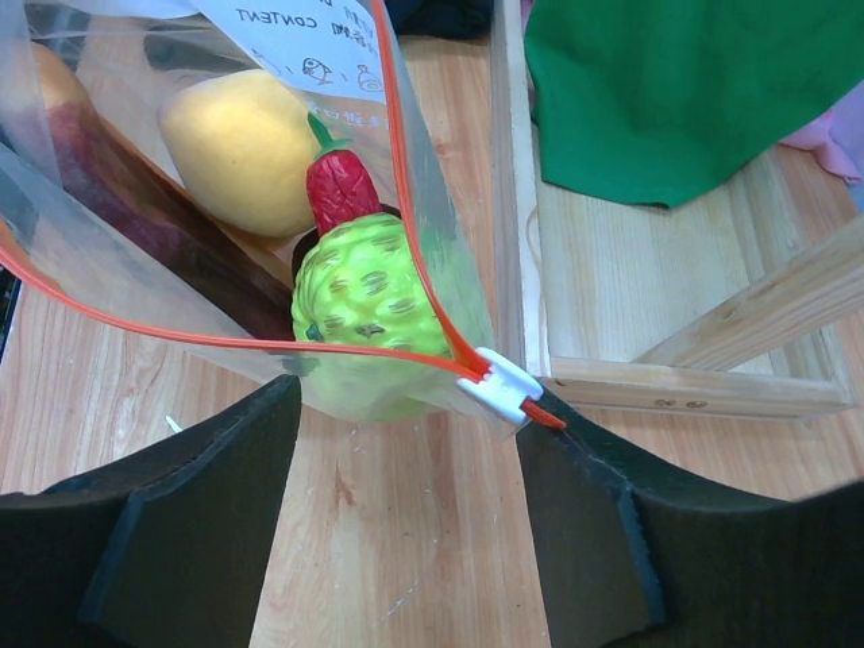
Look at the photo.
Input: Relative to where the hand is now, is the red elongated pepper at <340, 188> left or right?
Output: Left.
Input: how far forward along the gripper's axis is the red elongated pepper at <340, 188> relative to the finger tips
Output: 75 millimetres.
